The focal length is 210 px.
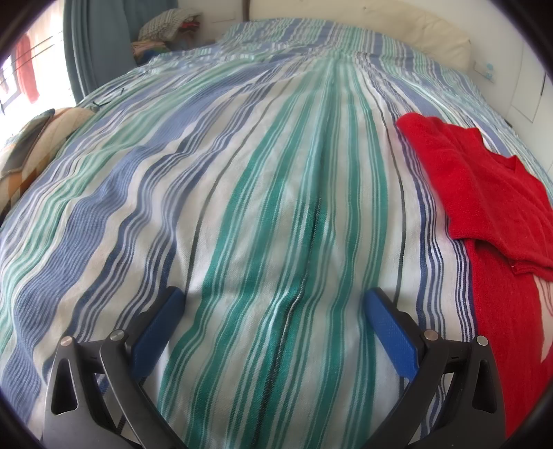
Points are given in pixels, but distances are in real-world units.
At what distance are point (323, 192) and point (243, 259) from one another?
2.25 inches

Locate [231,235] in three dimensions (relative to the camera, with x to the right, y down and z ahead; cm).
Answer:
(-2.0, 0.4, 9.7)

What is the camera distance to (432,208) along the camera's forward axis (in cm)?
11.1

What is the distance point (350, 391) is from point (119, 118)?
367 mm

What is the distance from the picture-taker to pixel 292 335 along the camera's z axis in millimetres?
72

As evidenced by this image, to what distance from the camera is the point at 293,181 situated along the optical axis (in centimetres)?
11.8

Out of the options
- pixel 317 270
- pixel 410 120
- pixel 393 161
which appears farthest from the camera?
pixel 410 120

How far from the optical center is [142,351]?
1.87 inches

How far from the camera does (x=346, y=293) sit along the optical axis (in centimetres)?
8.1

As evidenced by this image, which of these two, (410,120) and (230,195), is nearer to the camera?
(230,195)

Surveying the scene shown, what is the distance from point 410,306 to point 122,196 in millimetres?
181

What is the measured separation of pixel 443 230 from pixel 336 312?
3.49 inches

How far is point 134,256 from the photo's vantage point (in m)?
0.094

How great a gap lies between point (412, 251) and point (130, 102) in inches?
17.04

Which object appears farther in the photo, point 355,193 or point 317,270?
point 355,193

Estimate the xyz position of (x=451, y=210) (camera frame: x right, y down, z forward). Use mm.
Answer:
(118, -11, 104)

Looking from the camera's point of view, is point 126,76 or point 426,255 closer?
point 426,255

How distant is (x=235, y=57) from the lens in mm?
415

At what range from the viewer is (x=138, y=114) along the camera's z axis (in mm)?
213

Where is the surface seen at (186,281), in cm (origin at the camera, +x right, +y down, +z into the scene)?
(-3.8, 2.4, 8.6)

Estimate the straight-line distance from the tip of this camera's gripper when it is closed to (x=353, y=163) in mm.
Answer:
95

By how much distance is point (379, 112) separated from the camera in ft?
0.632

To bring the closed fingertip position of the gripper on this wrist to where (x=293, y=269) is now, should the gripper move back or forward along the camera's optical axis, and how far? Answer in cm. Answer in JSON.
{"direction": "back", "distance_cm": 4.3}

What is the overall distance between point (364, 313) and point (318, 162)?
94 mm

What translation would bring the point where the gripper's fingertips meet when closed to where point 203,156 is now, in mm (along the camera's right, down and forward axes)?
(-49, -84, 7)

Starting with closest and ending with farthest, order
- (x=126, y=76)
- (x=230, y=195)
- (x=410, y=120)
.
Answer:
(x=230, y=195) < (x=410, y=120) < (x=126, y=76)

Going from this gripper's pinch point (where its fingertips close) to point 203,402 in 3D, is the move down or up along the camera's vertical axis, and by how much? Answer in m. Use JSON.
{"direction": "down", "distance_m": 0.029}
